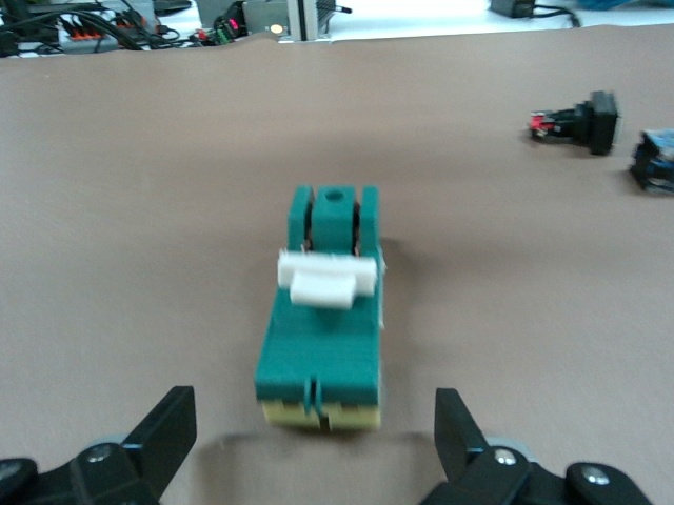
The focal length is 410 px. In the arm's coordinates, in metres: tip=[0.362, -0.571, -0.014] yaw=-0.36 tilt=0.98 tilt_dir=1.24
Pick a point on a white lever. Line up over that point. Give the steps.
White lever: pixel (325, 279)
Going straight down, the gripper lands at: (314, 411)
Gap right in the picture ≈ 0.007 m
Gap up in the picture ≈ 0.028 m
Picture right, in the arm's axes = (cos(yaw), sin(yaw)) = (cos(-0.36), sin(-0.36)) = (0.936, -0.352)
Picture up, in the arm's axes = (-sin(yaw), cos(yaw)) = (0.352, 0.936)
Move = gap right × picture right + gap up × picture up = 0.007 × (0.936, -0.352) + 0.028 × (0.352, 0.936) = (0.016, 0.024) m
Target = tip + move = (0.362, -0.571) + (0.016, 0.024) = (0.378, -0.547) m
Distance to move = √(0.016² + 0.024²) = 0.029 m
Already lined up (within 0.02 m)? 0.029 ≥ 0.02, so no
